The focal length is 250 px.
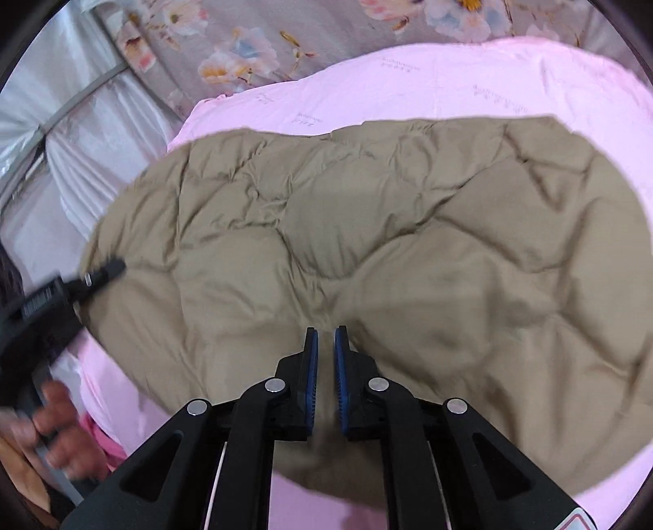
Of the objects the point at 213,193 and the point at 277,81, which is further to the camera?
the point at 277,81

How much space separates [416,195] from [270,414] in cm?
13.9

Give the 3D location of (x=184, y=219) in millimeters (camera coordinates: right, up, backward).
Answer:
(-120, 45, -183)

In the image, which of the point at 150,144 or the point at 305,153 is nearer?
the point at 305,153

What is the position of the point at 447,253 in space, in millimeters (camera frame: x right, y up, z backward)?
(60, 10, -118)

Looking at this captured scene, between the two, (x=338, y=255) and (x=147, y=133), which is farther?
(x=147, y=133)

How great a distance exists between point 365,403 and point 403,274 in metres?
0.070

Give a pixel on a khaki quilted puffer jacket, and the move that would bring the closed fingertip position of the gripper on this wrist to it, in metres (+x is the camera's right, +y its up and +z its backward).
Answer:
[367, 245], offset (0.021, 0.053, -0.013)

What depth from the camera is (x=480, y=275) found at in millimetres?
104

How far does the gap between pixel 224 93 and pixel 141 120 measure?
292 mm

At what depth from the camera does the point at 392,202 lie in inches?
5.68

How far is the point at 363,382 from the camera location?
3.16 inches

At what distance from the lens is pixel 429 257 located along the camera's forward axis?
0.395 ft

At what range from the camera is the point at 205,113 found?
1.936ft

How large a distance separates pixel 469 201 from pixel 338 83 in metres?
0.490

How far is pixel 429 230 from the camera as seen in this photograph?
13.3 cm

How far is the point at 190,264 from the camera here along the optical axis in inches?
6.63

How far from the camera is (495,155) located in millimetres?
135

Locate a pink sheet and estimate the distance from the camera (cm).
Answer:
(449,82), 30.0 cm
